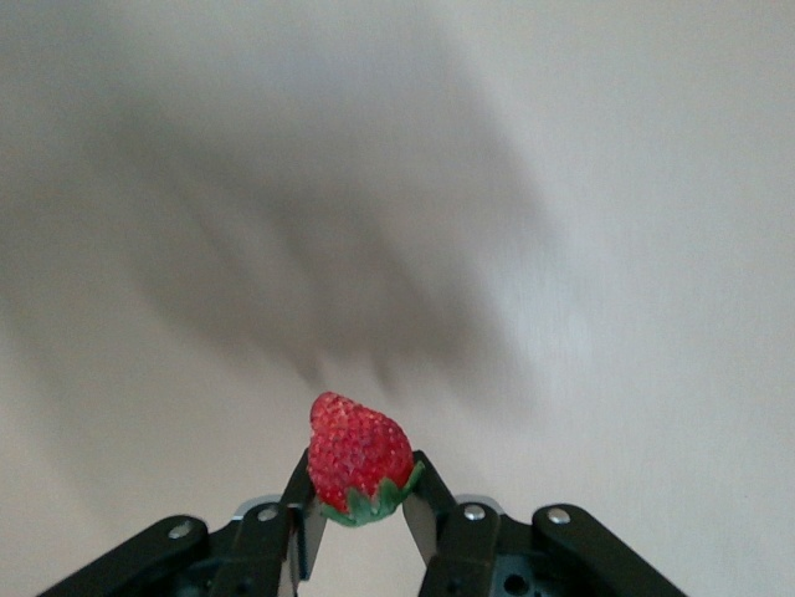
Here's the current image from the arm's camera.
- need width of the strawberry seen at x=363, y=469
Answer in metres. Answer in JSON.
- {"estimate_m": 0.03}
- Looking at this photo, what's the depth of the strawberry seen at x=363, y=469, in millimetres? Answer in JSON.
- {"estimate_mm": 131}
